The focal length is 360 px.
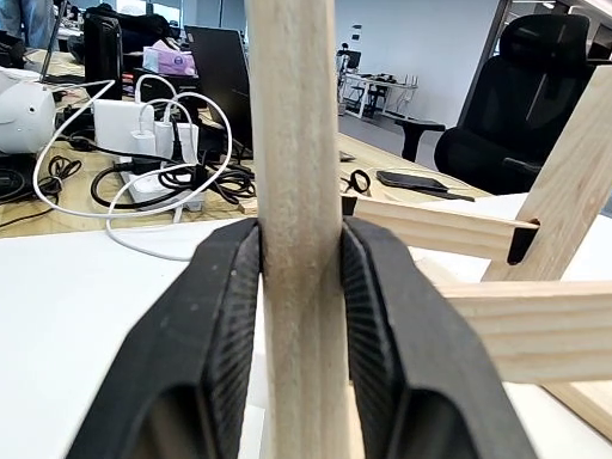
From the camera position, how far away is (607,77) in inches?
7.91

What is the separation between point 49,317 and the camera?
26.8 cm

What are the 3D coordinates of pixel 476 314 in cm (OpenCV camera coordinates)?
(5.6, 2.8, 12.0)

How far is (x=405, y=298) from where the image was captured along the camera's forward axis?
65 mm

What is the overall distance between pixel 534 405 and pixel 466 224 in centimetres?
16.6

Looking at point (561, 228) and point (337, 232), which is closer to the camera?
point (337, 232)

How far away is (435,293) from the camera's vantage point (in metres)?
0.067

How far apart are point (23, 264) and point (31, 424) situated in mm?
170

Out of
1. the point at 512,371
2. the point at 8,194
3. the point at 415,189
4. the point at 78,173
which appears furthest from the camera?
the point at 415,189

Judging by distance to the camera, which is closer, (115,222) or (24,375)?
(24,375)

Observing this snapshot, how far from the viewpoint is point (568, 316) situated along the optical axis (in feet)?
0.394

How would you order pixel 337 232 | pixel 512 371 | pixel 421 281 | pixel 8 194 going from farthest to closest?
1. pixel 8 194
2. pixel 512 371
3. pixel 337 232
4. pixel 421 281

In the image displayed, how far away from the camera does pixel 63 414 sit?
0.207 meters

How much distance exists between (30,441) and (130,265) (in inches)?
6.79

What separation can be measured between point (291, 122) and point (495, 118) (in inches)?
59.45

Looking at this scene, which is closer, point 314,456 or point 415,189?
point 314,456

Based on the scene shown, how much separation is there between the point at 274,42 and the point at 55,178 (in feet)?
1.648

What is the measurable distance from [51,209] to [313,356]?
0.432m

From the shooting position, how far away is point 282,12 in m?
0.085

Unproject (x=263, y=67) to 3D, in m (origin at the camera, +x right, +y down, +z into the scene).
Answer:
(-0.010, -0.039, 0.087)

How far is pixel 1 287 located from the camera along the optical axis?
0.937 ft

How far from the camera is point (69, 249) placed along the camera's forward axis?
1.148 ft

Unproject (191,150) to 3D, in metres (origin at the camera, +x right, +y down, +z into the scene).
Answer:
(-0.166, -0.116, 0.521)
